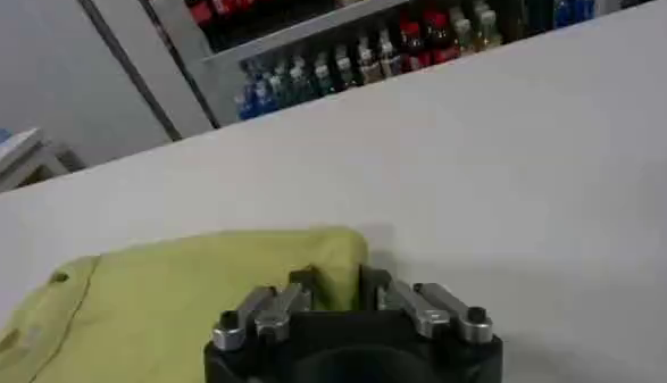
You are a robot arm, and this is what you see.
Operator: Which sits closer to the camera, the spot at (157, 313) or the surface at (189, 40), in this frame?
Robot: the spot at (157, 313)
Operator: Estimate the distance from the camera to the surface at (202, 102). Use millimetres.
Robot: 1164 mm
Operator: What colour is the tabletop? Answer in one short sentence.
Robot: The tabletop is white.
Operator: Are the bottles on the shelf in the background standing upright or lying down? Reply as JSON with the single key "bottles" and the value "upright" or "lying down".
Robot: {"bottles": "upright"}
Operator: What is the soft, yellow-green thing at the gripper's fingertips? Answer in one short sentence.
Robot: It is a piece of fabric, possibly a garment.
